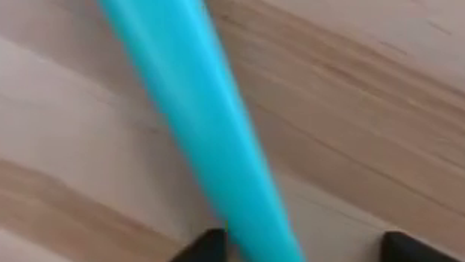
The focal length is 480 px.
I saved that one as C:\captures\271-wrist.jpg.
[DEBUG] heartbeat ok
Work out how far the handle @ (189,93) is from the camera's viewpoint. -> Depth: 8.4 centimeters.
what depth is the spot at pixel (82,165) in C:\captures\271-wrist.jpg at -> Close to 10.6 centimeters.
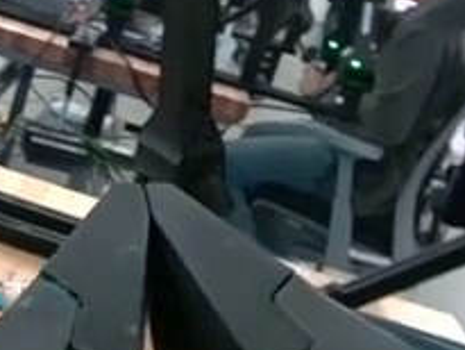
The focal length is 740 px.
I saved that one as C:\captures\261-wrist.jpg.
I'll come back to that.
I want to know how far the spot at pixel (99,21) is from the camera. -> Estimated at 180.6 centimeters.
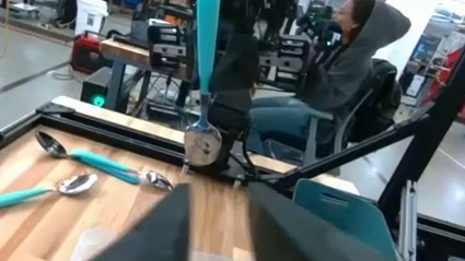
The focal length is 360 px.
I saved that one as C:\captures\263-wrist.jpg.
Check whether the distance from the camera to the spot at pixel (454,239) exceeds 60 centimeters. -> Yes.
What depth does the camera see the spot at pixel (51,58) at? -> Roughly 394.1 centimeters.
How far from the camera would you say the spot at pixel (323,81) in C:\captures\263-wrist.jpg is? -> Estimated at 173.5 centimeters.
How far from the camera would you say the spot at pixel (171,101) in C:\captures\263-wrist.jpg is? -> 290.2 centimeters from the camera.
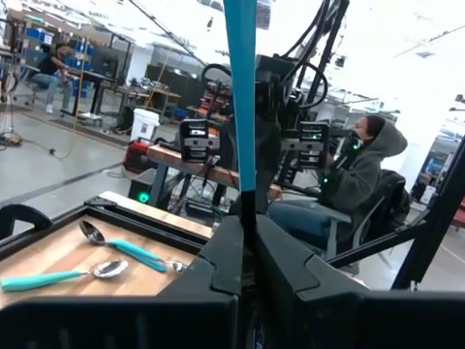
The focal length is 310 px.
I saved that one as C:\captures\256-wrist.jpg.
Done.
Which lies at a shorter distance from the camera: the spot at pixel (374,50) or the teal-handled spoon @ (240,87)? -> It's the teal-handled spoon @ (240,87).
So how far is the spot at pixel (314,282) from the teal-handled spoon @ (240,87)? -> Estimated: 5.5 centimeters.
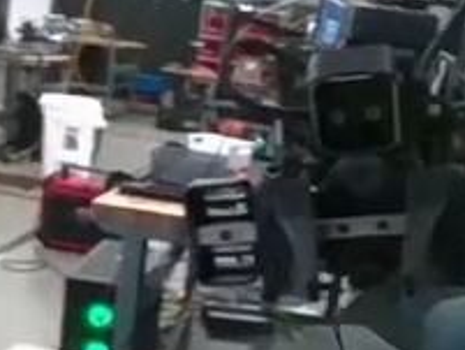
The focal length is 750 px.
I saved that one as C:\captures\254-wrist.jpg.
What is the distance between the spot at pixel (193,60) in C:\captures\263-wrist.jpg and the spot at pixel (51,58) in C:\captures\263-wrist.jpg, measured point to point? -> They're about 417.2 centimeters apart.
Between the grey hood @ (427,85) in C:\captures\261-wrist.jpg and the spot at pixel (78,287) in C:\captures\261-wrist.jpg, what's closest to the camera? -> The spot at pixel (78,287) in C:\captures\261-wrist.jpg, I think.
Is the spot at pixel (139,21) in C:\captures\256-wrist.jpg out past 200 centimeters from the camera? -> Yes.
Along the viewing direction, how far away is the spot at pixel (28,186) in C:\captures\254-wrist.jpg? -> Somewhere near 521.7 centimeters.
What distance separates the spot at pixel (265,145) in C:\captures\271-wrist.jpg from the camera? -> About 9.8 centimeters from the camera.
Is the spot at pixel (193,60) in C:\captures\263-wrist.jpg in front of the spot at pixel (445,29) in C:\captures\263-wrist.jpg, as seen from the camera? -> Yes.
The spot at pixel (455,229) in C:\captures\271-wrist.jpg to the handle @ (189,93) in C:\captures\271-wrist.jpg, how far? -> About 6.0 centimeters apart.
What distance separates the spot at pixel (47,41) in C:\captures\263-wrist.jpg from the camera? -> About 450.9 centimeters from the camera.
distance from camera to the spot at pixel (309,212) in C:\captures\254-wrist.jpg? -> About 36.4 centimeters.
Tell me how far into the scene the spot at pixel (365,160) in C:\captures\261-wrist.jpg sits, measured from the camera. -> 187.2 centimeters, roughly.
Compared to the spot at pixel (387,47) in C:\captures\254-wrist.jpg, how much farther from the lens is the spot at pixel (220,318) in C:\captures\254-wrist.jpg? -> The gap is 242.2 centimeters.
